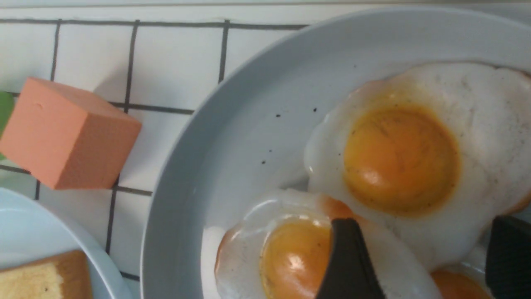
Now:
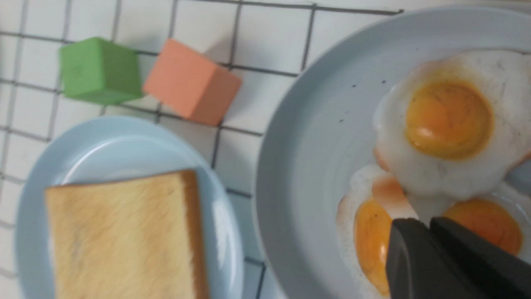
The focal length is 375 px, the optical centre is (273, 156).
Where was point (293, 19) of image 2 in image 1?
[202, 41]
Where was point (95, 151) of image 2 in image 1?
out of view
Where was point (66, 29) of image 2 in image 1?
out of view
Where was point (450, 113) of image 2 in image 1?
[399, 151]
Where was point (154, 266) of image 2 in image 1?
out of view
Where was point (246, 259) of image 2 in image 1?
out of view
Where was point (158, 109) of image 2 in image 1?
hidden
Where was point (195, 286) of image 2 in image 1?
out of view
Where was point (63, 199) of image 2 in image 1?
out of view
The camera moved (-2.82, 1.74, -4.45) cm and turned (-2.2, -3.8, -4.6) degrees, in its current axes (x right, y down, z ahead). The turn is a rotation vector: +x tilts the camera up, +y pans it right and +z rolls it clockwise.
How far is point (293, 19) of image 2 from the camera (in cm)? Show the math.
Same point in image 1: (202, 41)
Lens distortion: small
Without the rotation = (202, 41) rotated by (2.2, 3.8, 4.6) degrees = (237, 22)
Parallax in x = 237 - 293 = -56 px
Pixels from centre = 237 - 273 = -36 px
Depth = (focal length · move right - pixels from centre · move ahead) / parallax = (375 · (-2.82) - (-36) · (-4.45)) / (-56) = (-1057.5 - 160.2) / (-56) = -1217.7 / (-56) = 21.7 cm
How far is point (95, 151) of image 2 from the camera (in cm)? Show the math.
Same point in image 1: out of view, so can't triangulate
Estimated depth ≈ 25.5 cm
